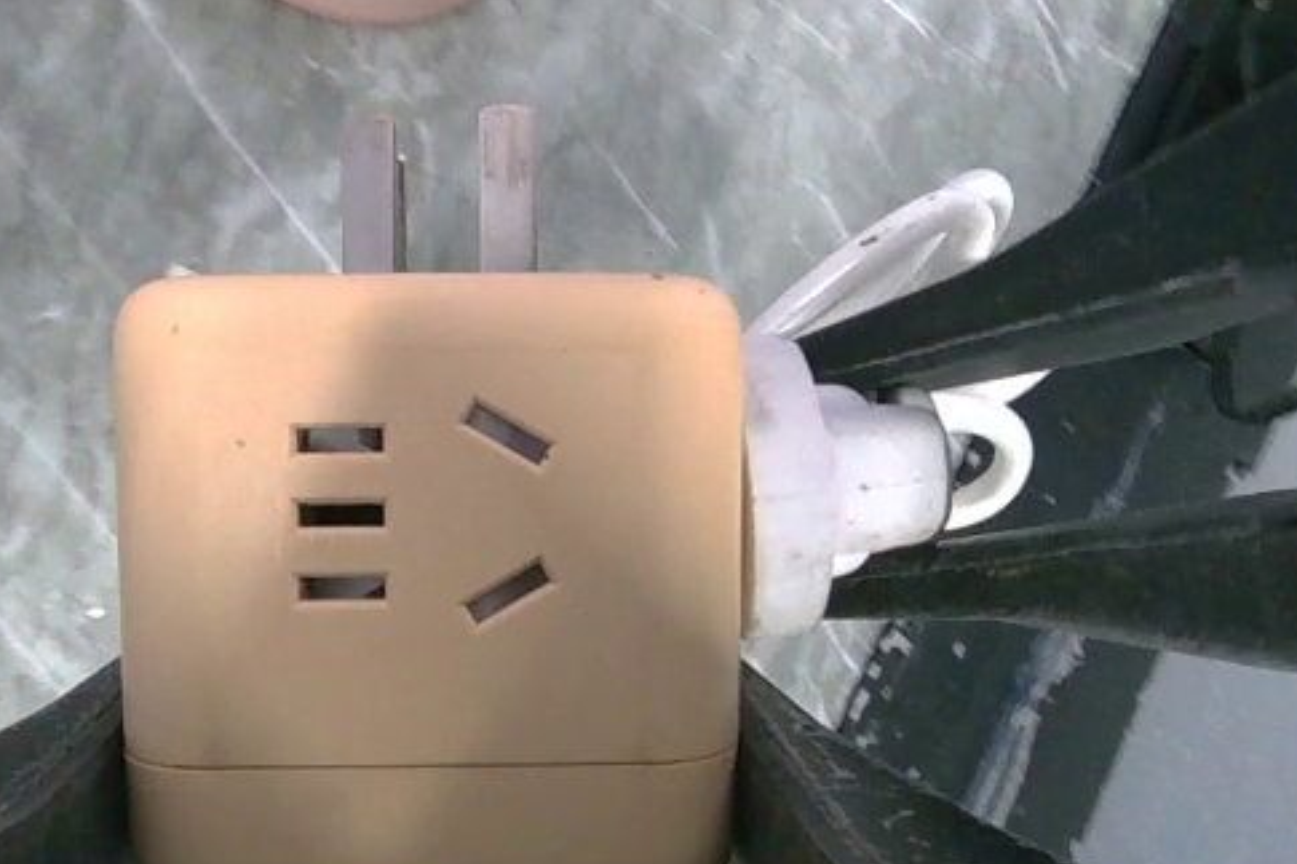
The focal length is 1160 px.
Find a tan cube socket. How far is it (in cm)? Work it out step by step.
Position in the image: (429, 453)
Opposite edges: (123, 595), (738, 588)
Size in the image = √((738 − 123)² + (595 − 588)²) = 615 px
Physical size ≈ 5.4 cm
Depth = focal length × physical size / size in the image = 1160 × 5.4 / 615 = 10.2 cm
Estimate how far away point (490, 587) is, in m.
0.100
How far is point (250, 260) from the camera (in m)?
0.256
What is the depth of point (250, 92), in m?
0.252
